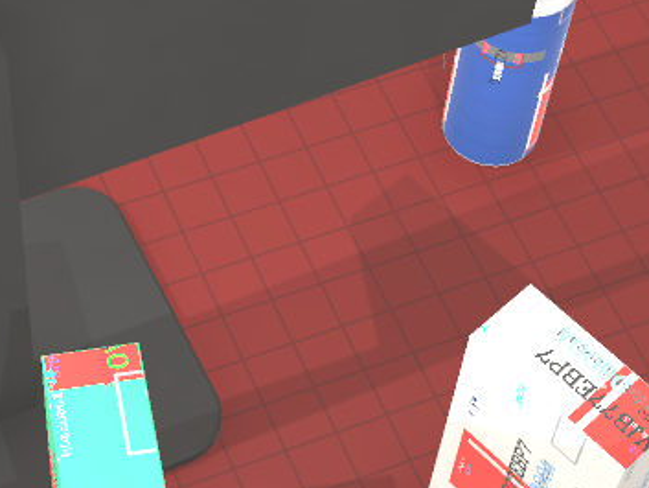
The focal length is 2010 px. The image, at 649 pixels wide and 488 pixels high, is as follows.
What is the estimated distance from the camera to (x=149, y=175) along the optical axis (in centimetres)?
106.8

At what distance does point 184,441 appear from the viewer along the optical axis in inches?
38.28

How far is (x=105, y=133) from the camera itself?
0.868 m

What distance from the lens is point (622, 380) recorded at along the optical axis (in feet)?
2.674

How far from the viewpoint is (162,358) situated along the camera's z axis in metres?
0.996

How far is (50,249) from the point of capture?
1026 mm

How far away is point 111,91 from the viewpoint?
845 mm
